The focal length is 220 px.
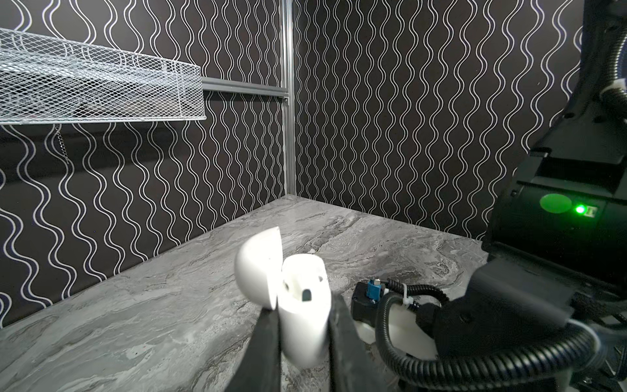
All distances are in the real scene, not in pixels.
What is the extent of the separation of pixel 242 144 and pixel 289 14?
1.617ft

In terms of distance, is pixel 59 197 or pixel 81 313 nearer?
pixel 81 313

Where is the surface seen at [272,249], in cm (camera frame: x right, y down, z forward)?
(-1.4, 2.5, 8.7)

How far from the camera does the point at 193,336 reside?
34.6 cm

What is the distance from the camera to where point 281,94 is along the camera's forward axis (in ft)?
2.795

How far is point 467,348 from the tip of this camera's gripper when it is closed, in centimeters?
11.6

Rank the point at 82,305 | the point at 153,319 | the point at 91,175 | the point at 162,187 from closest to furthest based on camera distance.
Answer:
the point at 153,319 → the point at 82,305 → the point at 91,175 → the point at 162,187

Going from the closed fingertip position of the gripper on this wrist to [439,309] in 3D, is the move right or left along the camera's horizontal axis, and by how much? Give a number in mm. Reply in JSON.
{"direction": "right", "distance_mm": 94}

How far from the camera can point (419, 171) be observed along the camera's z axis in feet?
2.244

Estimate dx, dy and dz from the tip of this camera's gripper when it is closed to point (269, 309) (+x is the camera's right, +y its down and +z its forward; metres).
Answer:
(-0.013, -0.007, -0.014)

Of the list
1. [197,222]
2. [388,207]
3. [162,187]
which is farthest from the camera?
[388,207]

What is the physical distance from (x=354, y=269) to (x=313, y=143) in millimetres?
527

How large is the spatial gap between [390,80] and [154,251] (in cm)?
80.6

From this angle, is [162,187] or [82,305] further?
[162,187]

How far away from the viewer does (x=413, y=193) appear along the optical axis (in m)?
0.711

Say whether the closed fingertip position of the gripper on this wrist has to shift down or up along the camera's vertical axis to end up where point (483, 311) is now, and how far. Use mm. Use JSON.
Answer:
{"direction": "down", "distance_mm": 20}

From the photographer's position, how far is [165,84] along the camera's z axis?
423mm

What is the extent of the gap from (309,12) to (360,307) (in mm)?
878

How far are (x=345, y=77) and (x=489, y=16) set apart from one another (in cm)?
38.4

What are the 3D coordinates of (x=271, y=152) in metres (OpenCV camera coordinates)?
(-0.148, -0.118, 0.890)

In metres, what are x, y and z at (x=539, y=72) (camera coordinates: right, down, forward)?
(0.522, -0.233, 0.493)

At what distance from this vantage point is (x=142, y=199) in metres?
0.539

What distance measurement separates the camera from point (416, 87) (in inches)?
25.00

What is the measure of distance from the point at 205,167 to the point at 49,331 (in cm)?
42.7

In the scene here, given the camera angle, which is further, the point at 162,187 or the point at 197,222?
the point at 197,222

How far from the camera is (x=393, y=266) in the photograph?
50.1cm

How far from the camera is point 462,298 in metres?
0.140
